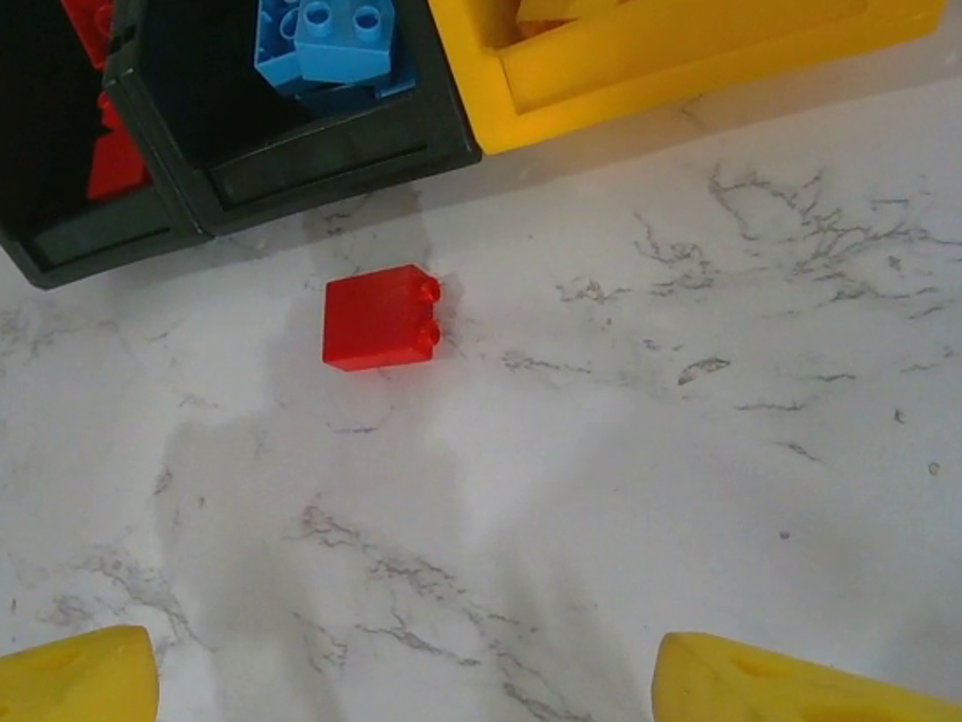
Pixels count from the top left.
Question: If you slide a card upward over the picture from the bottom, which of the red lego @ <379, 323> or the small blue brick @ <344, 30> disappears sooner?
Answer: the red lego

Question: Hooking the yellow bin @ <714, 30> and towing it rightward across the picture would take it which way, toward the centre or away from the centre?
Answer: away from the centre

